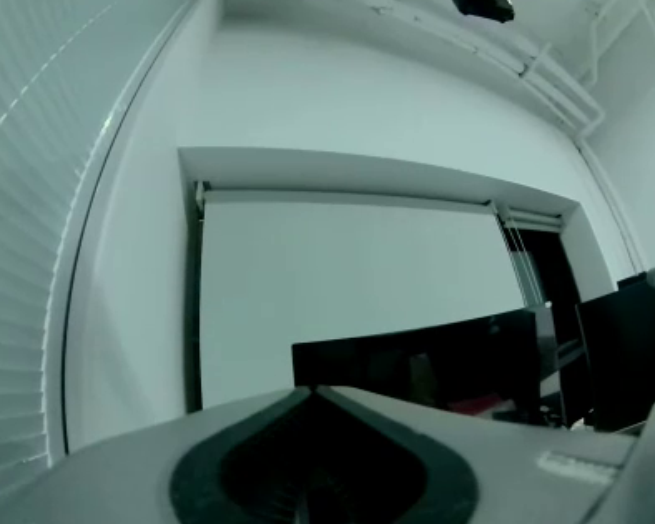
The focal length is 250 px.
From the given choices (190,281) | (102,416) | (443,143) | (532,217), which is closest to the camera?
(102,416)

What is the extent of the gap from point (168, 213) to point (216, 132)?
291 millimetres

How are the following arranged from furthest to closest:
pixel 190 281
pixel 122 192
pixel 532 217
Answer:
pixel 532 217, pixel 190 281, pixel 122 192

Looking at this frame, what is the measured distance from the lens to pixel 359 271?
0.767 metres

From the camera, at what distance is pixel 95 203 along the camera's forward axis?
0.843ft

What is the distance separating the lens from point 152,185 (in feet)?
1.452

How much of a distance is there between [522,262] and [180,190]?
161.5 centimetres

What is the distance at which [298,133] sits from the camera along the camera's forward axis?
0.728 metres

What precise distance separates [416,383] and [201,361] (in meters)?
0.498

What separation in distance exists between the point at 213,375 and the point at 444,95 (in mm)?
1614

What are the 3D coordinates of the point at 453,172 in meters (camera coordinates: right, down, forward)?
(0.481, -0.343, 0.891)

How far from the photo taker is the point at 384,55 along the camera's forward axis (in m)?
1.199

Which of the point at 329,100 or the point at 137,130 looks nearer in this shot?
the point at 137,130

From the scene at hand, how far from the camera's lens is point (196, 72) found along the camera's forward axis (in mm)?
698

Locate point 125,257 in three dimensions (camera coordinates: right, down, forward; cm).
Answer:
(-32.9, -1.0, 33.7)

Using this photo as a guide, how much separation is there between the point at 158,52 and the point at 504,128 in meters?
1.683

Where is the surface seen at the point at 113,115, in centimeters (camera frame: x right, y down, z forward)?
(-34.3, -24.5, 29.4)

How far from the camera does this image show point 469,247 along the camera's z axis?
951mm

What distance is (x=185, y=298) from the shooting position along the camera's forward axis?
2.189ft

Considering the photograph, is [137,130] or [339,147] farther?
[339,147]

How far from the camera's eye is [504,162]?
41.20 inches

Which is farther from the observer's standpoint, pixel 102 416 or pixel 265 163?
pixel 265 163

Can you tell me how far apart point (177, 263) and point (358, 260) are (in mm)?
532
